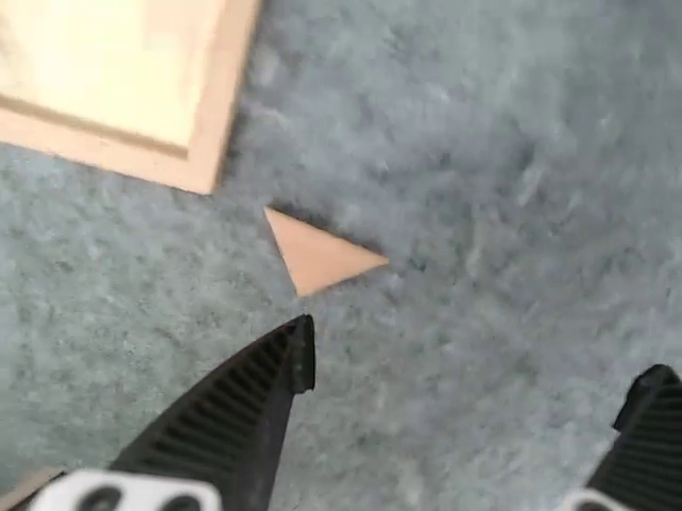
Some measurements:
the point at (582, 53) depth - 17 cm
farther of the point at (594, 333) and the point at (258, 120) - The point at (594, 333)
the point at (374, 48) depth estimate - 17 cm
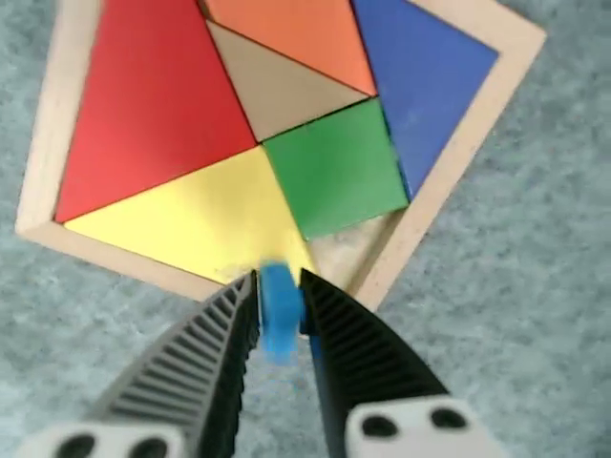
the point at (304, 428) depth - 19 cm
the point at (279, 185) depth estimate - 13 cm
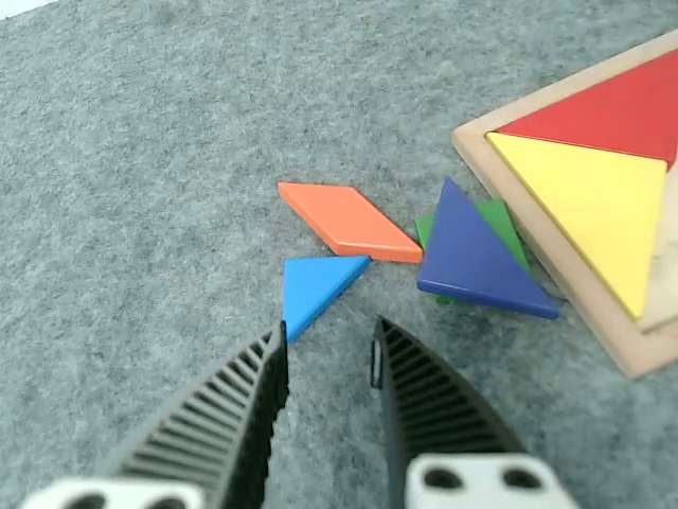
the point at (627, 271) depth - 16 cm
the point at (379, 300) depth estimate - 18 cm
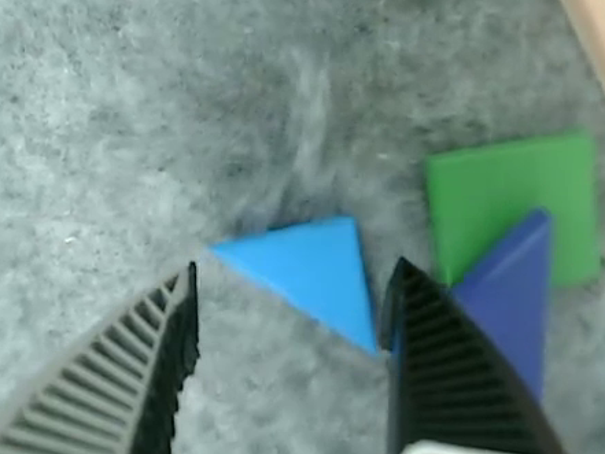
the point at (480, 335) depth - 10 cm
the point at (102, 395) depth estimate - 9 cm
